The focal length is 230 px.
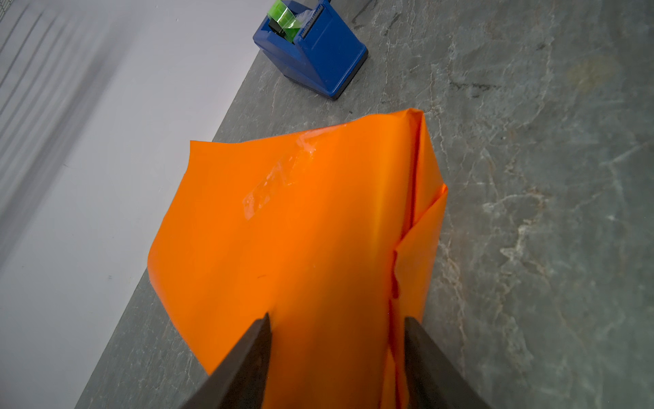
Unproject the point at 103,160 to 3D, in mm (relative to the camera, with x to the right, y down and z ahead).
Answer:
(-393, -65, 397)

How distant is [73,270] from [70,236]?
57 mm

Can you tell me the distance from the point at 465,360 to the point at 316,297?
3.45 inches

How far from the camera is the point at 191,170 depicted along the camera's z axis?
19.7 centimetres

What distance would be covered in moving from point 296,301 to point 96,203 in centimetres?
50.2

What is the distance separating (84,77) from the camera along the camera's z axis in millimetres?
365

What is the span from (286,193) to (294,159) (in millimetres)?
19

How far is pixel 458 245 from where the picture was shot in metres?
0.135

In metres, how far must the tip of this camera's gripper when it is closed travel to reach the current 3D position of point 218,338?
0.063

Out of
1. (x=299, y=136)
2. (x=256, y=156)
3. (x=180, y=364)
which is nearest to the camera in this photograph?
(x=299, y=136)

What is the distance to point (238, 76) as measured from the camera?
0.498m

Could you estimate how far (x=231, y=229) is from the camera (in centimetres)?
14.0

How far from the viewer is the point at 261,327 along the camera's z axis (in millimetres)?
82

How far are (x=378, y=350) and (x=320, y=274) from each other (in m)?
0.031

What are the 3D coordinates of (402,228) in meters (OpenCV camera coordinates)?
(0.026, 0.009, 0.085)

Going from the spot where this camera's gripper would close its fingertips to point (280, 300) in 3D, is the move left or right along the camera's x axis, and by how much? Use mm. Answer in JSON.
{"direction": "left", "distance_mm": 21}

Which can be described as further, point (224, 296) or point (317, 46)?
point (317, 46)

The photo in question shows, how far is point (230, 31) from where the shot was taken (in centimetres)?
47.6

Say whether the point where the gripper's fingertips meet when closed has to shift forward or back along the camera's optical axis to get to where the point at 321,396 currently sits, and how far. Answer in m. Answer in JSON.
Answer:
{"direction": "back", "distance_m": 0.017}

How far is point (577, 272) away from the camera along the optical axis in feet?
0.339

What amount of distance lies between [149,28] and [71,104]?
0.171m

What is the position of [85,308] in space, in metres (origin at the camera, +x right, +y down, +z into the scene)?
(-0.446, 0.181, 0.417)

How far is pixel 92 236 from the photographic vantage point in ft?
1.333

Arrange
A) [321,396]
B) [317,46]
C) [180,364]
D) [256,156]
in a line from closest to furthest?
[321,396]
[256,156]
[317,46]
[180,364]

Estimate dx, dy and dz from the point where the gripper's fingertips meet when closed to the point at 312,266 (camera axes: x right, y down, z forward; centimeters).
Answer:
(-0.7, -2.6, 0.0)

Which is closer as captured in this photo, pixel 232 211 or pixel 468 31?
pixel 232 211

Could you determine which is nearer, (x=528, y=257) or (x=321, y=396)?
(x=321, y=396)
